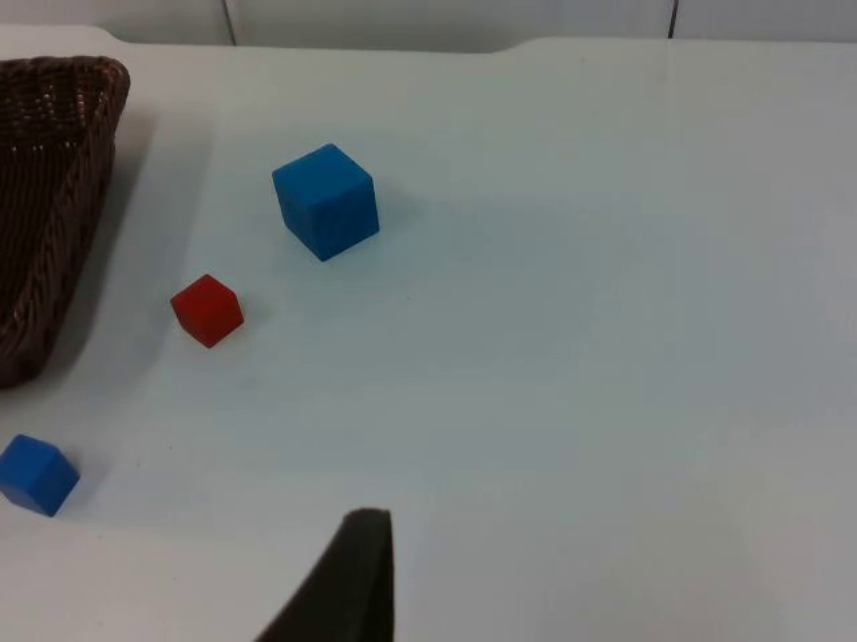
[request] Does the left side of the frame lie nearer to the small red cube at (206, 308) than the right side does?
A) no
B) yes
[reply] B
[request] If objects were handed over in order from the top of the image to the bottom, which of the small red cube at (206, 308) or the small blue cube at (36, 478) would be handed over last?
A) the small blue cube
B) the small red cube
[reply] A
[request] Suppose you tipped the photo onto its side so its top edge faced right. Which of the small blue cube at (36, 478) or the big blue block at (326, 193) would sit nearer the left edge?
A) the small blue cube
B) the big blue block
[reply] A
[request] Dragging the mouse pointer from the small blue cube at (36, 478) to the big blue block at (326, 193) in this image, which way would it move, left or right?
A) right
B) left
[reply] A
